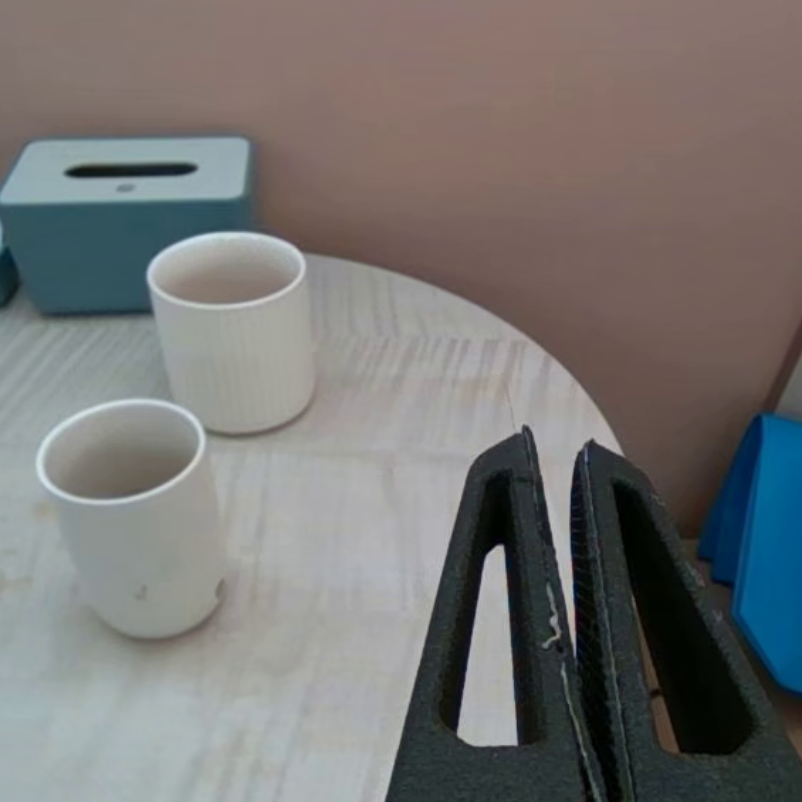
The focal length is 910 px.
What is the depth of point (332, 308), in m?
0.70
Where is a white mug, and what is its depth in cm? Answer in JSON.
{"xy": [121, 459], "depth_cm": 44.4}
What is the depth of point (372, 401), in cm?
61.9
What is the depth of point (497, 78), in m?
0.70
